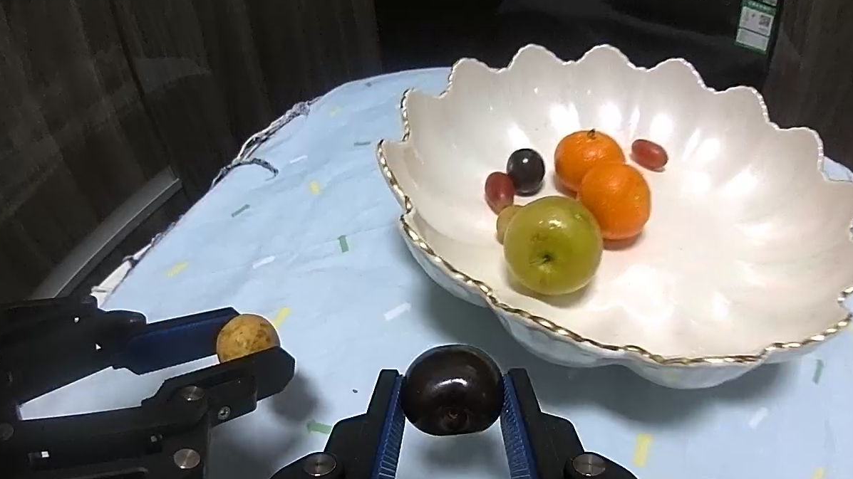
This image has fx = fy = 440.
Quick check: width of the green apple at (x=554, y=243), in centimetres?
4.6 cm
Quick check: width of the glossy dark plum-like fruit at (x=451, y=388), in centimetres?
2.6 cm
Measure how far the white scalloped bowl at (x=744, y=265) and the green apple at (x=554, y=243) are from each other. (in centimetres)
13.1 cm
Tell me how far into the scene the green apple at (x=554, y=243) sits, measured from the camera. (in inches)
7.6 in
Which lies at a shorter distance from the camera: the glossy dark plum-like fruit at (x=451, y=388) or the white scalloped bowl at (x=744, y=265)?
the glossy dark plum-like fruit
